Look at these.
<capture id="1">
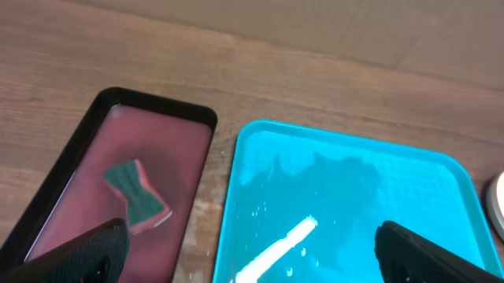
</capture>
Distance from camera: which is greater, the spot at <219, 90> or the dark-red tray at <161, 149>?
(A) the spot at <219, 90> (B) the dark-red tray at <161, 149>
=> A
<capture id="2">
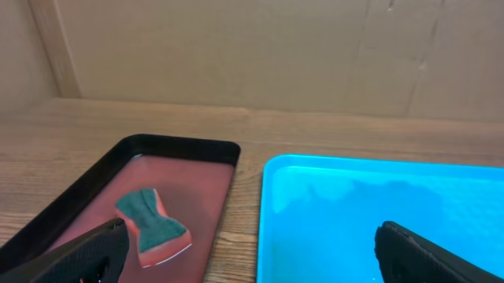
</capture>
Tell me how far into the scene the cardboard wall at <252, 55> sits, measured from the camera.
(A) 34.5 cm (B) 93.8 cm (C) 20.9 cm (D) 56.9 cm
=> D
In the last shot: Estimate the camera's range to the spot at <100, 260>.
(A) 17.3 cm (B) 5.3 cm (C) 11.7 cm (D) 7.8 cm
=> D
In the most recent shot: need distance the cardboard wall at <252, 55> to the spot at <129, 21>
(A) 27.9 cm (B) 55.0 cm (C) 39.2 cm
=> A
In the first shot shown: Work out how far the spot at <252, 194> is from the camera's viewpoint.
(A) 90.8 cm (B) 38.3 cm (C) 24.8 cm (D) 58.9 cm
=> B
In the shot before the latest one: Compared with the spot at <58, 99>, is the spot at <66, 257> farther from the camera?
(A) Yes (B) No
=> B
